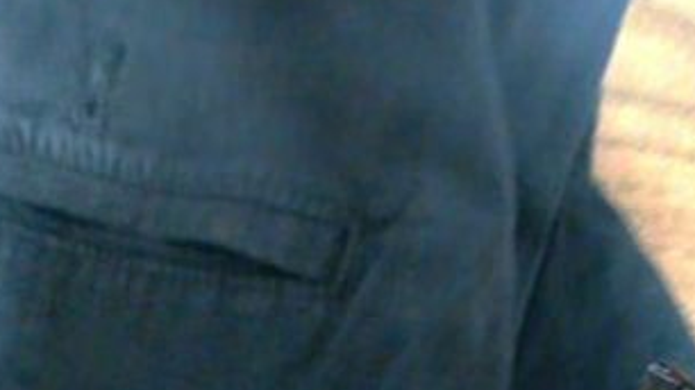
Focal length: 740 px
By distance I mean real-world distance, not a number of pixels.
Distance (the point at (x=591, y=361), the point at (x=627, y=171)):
2.1 in
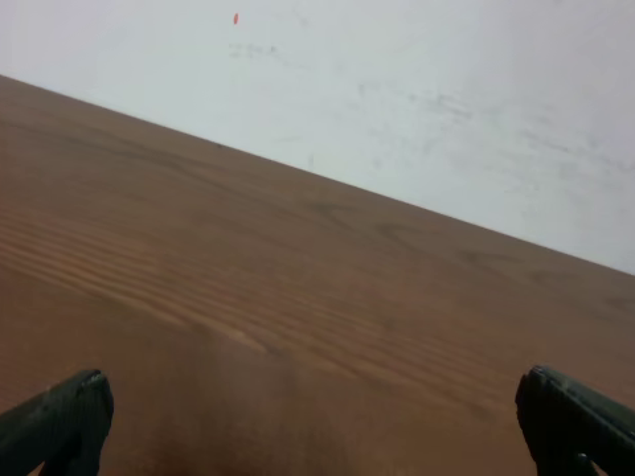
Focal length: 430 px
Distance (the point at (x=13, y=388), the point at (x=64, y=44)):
20.2 in
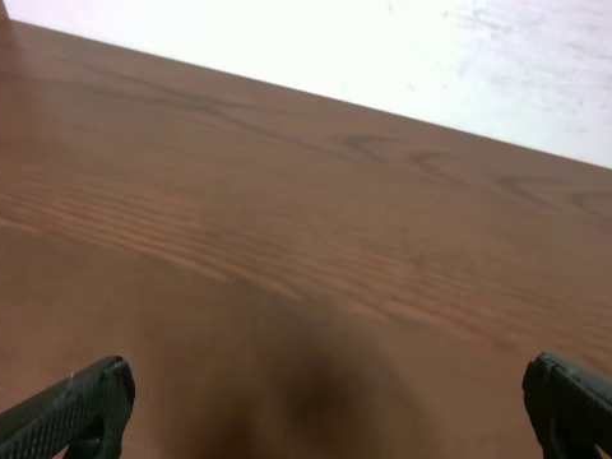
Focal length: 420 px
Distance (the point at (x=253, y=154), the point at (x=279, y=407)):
11.1 in
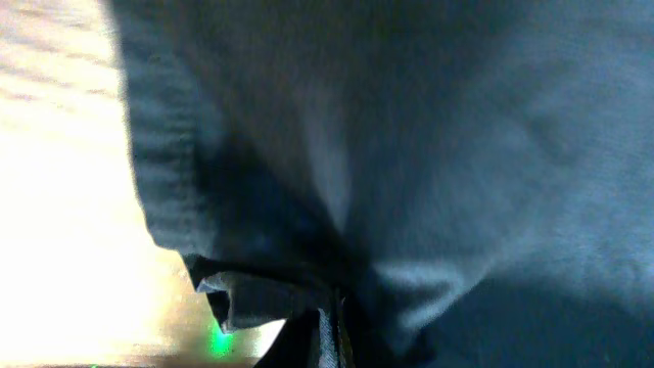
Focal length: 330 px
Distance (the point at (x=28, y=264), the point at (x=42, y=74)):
3.4 in
